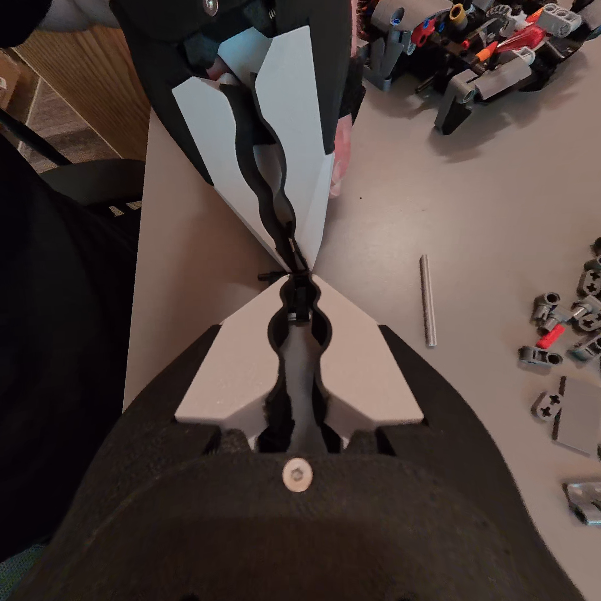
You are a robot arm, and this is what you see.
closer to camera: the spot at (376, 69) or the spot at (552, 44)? spot at (552, 44)
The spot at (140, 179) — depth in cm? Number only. 42.8
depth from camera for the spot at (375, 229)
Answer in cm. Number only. 17.1
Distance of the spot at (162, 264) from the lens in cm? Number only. 18.9
